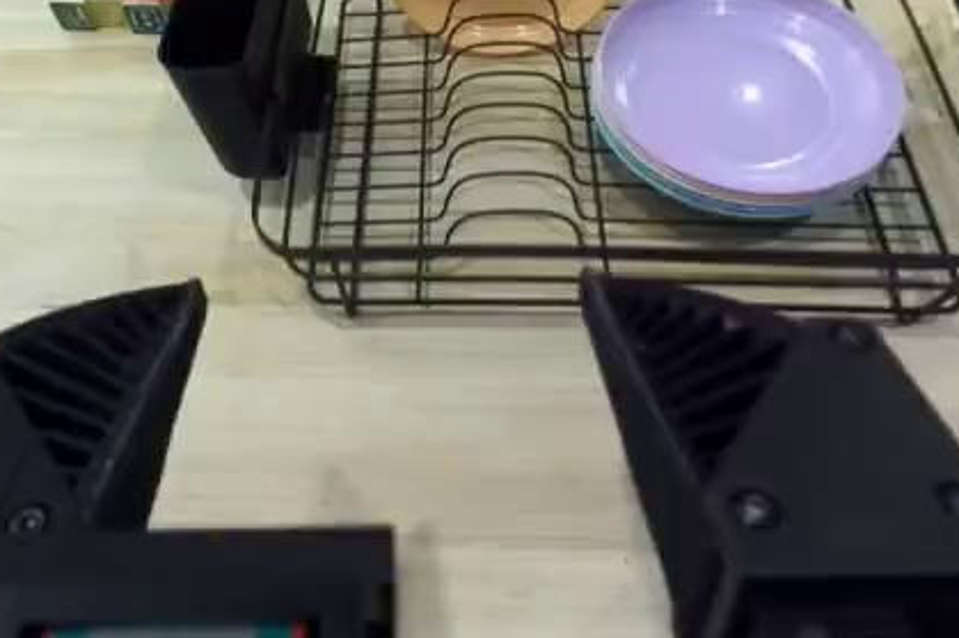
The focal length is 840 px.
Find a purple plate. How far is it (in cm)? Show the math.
Pixel: (754, 90)
Edges: (589, 96), (905, 96)
Size in the image = 905 − 589 = 316 px
Physical size ≈ 17.8 cm
Distance from the camera = focal length × physical size ÷ size in the image = 840 × 17.8 ÷ 316 = 47.3 cm
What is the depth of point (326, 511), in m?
0.437
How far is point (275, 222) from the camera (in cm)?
54.3
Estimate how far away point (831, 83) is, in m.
0.508
